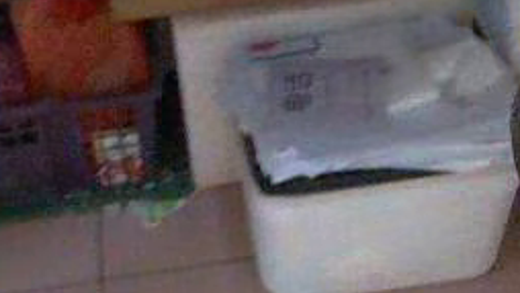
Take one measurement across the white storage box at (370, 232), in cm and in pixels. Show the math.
Physical size ≈ 29.4 cm
Opposite edges: (253, 226), (500, 240)
Apparent size = √((500 − 253)² + (240 − 226)²) = 247 px
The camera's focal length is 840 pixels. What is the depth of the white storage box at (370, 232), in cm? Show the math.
Distance from the camera = focal length × physical size ÷ apparent size = 840 × 29.4 ÷ 247 = 100.0 cm
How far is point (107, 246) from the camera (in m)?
1.103
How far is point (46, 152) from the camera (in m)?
1.115
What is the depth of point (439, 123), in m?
0.884
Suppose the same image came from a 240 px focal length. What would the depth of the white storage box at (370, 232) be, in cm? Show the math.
Distance from the camera = focal length × physical size ÷ apparent size = 240 × 29.4 ÷ 247 = 28.6 cm
